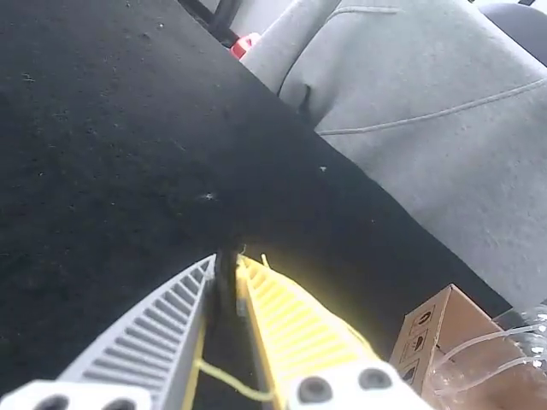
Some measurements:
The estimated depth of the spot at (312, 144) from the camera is 451 millimeters.
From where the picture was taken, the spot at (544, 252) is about 440 millimeters away.
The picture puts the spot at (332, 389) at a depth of 76 millimeters.
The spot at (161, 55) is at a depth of 403 millimeters.
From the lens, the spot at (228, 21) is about 2673 millimeters away.
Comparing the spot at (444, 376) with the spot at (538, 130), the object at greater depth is the spot at (538, 130).
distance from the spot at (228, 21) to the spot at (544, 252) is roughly 2641 millimeters
